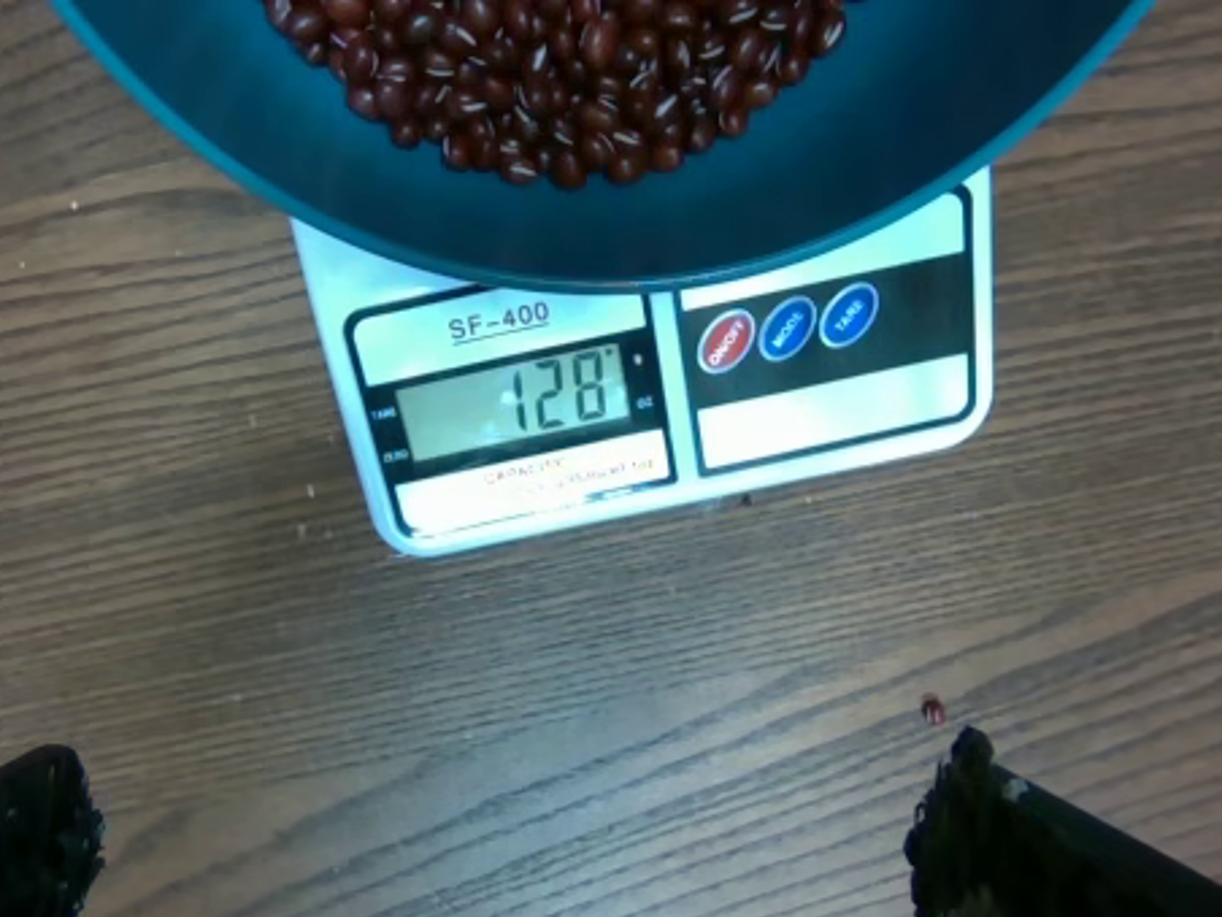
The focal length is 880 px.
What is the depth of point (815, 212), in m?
0.128
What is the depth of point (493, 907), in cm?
25.6
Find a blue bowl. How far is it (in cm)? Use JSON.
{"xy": [944, 77], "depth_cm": 13.8}
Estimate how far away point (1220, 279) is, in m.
0.221
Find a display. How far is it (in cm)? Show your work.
Pixel: (555, 393)
Edge pixels: (405, 424), (622, 379)
Apparent size = √((622 − 405)² + (424 − 379)²) = 222 px
True size ≈ 5.2 cm
Depth = focal length × true size / apparent size = 880 × 5.2 / 222 = 20.6 cm
